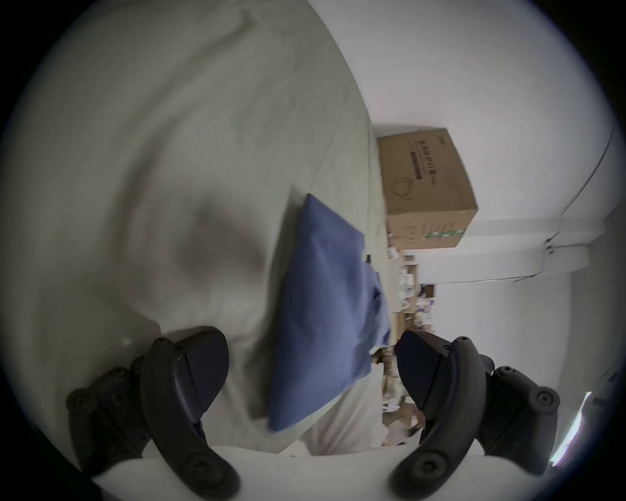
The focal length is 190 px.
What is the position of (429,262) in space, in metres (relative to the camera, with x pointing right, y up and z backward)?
(1.681, -0.154, -2.339)

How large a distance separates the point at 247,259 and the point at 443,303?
288.6cm

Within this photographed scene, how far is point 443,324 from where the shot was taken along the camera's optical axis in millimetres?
2069

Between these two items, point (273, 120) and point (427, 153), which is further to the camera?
point (427, 153)

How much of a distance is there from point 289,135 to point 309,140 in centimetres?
4.0

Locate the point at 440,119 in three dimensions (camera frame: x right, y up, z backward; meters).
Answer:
(0.773, 0.801, -0.759)

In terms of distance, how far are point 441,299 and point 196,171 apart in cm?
292.7

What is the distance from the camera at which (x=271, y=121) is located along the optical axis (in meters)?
0.118

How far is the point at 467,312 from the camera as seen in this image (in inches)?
76.64

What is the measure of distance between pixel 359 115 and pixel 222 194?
0.638m

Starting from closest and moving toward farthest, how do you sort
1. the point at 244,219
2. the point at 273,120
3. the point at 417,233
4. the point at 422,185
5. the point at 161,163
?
1. the point at 161,163
2. the point at 244,219
3. the point at 273,120
4. the point at 422,185
5. the point at 417,233

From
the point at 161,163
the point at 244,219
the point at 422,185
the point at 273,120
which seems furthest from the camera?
the point at 422,185

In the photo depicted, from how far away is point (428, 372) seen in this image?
0.061 meters

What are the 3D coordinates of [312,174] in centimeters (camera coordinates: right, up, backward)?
(-0.1, 7.6, -17.4)

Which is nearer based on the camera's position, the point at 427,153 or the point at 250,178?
the point at 250,178

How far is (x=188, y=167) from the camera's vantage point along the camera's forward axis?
0.216 feet

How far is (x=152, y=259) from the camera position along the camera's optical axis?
53 mm

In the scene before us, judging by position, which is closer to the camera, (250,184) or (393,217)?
(250,184)

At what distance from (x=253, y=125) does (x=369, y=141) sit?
2.211ft

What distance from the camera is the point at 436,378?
0.055 m

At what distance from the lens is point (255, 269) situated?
0.104m

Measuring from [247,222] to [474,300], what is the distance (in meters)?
3.061

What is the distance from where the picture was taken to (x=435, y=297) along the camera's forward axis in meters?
2.234
